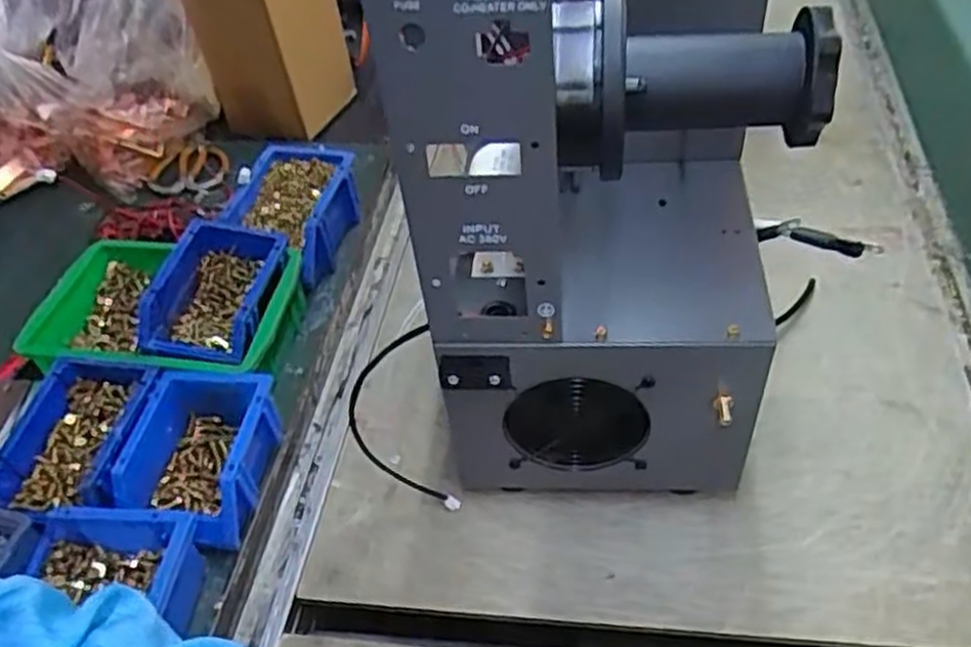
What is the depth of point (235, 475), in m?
0.665
